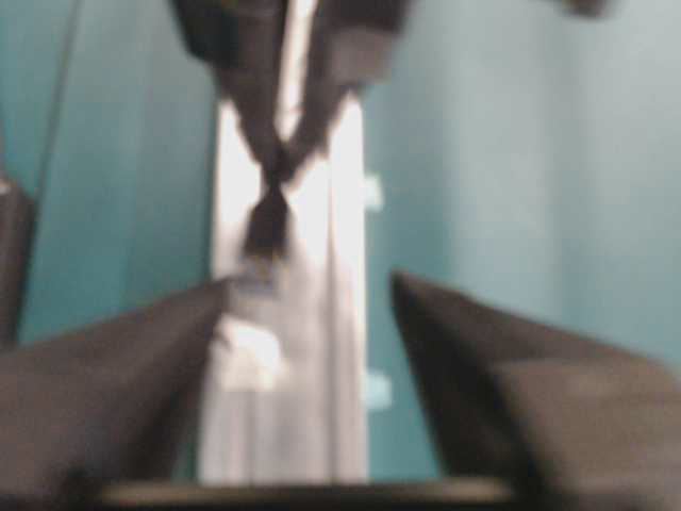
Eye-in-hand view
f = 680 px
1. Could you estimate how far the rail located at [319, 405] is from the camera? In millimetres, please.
258mm
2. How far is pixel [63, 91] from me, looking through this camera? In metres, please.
0.333m
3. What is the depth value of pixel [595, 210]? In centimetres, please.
30.3cm
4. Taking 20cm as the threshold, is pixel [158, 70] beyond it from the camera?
yes
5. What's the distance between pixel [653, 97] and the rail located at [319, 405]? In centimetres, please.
22.0cm
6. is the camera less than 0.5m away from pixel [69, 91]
yes
